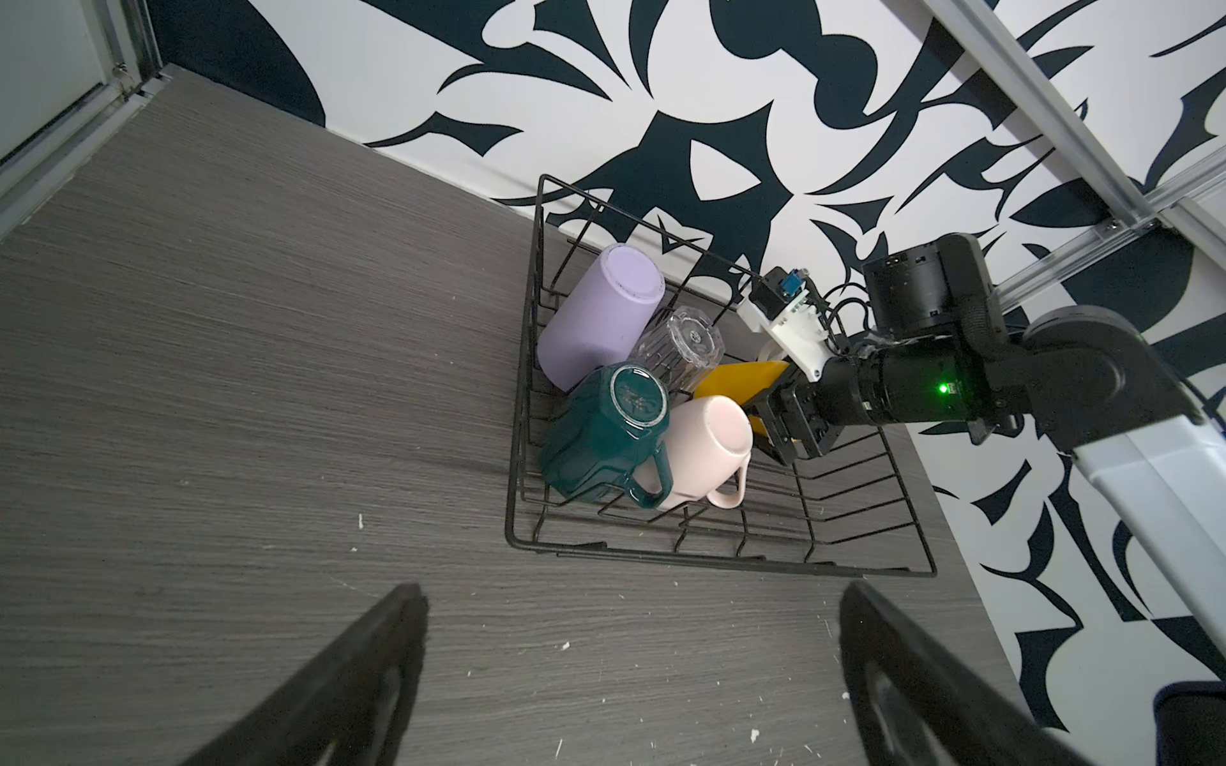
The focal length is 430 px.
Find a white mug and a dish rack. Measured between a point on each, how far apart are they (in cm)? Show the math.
White mug: at (709, 437), depth ≈ 34.3 cm
Dish rack: at (824, 517), depth ≈ 56.6 cm
Gap in the image plane ≈ 23.5 cm
Depth gap = 56.6 − 34.3 = 22.3 cm
Distance = √(gap in the image plane² + depth gap²) = √(23.5² + 22.3²) = 32.4 cm
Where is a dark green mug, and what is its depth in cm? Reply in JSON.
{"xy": [602, 440], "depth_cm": 30.4}
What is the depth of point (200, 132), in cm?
38.6
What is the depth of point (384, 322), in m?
0.388
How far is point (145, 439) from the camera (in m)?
0.270
